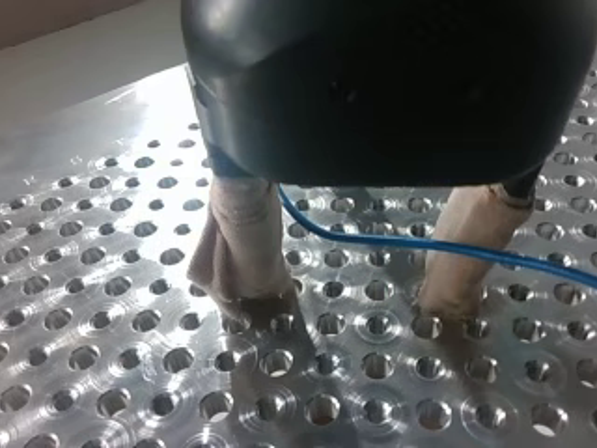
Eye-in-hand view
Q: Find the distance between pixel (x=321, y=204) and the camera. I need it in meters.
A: Depth: 0.212 meters.
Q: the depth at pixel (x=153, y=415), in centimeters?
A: The depth is 15.1 centimeters.
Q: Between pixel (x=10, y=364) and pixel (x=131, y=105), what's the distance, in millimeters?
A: About 152 millimeters, straight-line.
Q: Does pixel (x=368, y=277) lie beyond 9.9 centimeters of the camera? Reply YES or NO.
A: YES
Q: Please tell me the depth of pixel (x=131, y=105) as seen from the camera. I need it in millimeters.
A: Roughly 285 millimeters.
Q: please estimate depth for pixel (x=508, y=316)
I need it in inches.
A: Estimated at 6.4 inches.
